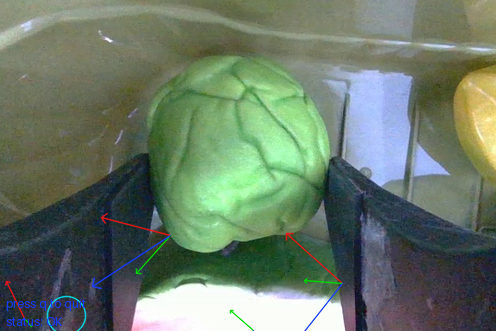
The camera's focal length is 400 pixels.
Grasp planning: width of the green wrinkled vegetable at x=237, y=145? 59mm
